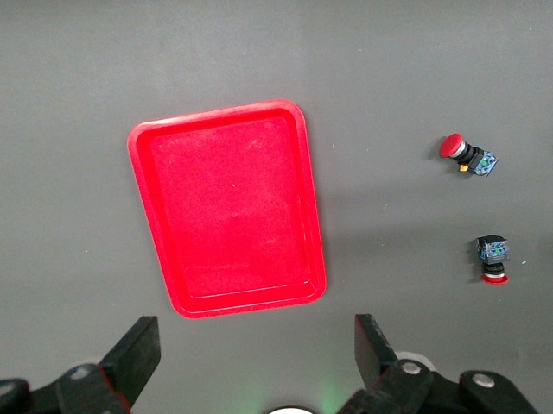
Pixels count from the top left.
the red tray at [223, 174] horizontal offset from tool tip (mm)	78 left
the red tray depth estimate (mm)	530
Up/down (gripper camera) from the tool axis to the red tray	up
